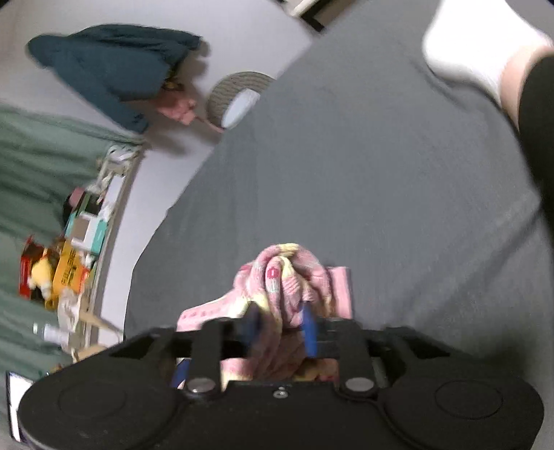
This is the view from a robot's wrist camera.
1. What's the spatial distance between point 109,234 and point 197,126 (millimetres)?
Around 1040 mm.
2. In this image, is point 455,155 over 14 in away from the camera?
No.
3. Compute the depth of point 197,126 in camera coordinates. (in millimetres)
Around 1693 mm.
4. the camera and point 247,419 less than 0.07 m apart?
Yes.
